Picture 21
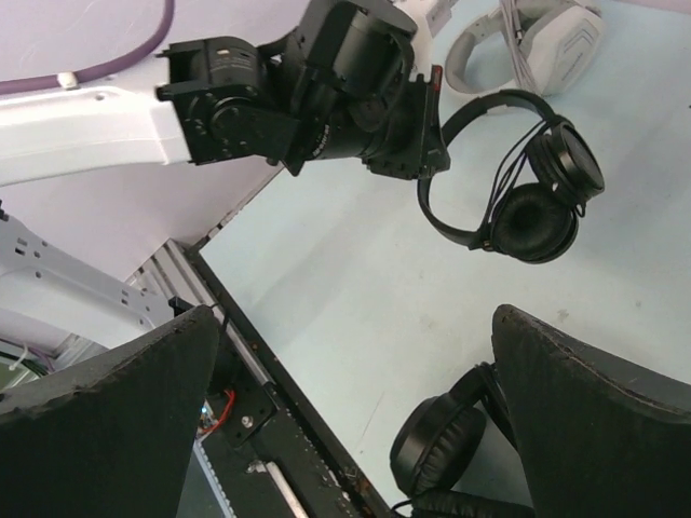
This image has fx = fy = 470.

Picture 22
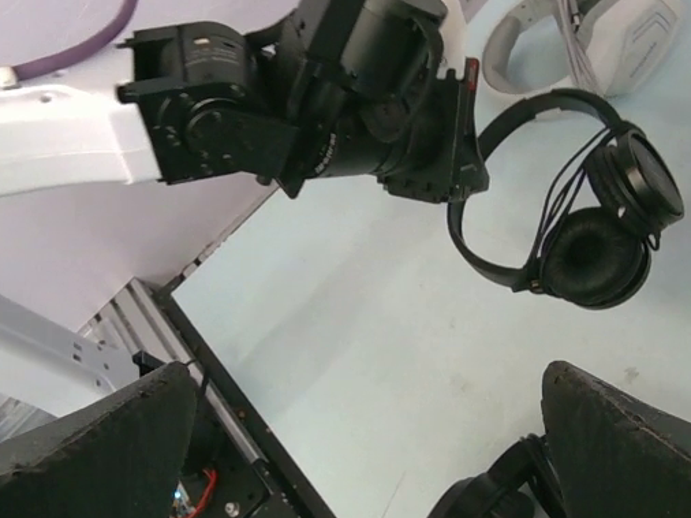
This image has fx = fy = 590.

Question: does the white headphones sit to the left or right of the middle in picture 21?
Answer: right

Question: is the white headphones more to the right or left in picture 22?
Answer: right

